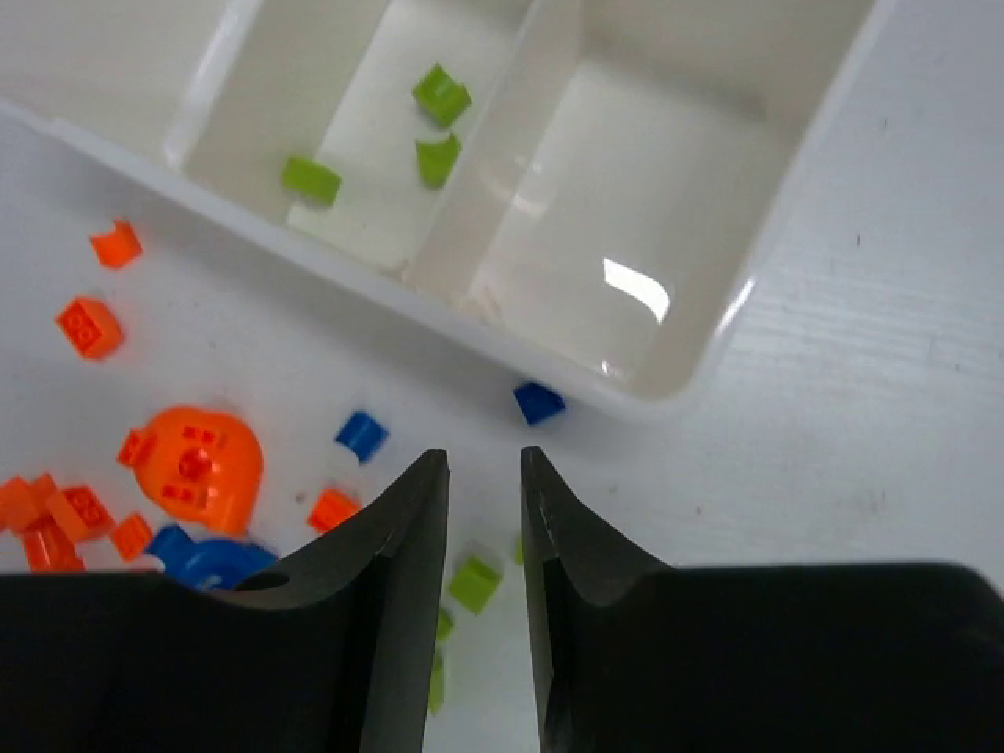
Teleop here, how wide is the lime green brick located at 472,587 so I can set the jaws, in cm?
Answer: 1.5
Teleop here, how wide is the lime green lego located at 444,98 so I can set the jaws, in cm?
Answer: 2.0
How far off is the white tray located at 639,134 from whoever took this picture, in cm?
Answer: 24.0
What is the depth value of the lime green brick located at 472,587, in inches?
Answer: 9.1
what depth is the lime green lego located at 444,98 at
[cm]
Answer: 24.4
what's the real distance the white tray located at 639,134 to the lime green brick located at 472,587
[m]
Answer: 0.185
